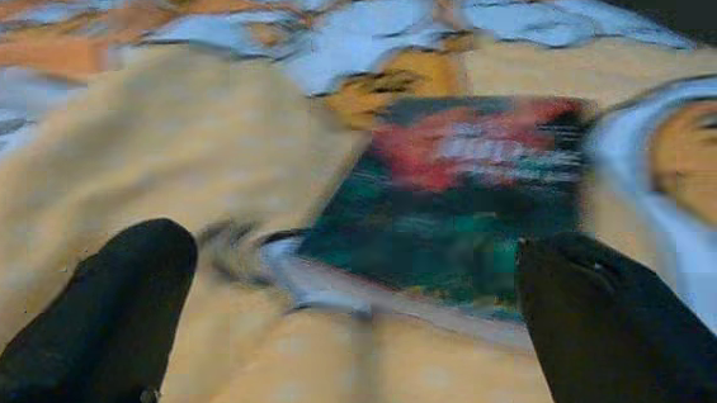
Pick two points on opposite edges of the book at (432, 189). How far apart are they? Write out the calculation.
Actual size ≈ 12.6 cm
Edges: (355, 166), (568, 230)
Size in the image = √((568 − 355)² + (230 − 166)²) = 222 px
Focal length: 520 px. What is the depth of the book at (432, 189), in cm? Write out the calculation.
Depth = focal length × actual size ÷ size in the image = 520 × 12.6 ÷ 222 = 29.5 cm
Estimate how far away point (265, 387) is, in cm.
20.1
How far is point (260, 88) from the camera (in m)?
0.35
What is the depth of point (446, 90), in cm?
40.3
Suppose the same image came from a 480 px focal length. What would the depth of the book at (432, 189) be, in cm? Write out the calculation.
Depth = focal length × actual size ÷ size in the image = 480 × 12.6 ÷ 222 = 27.2 cm
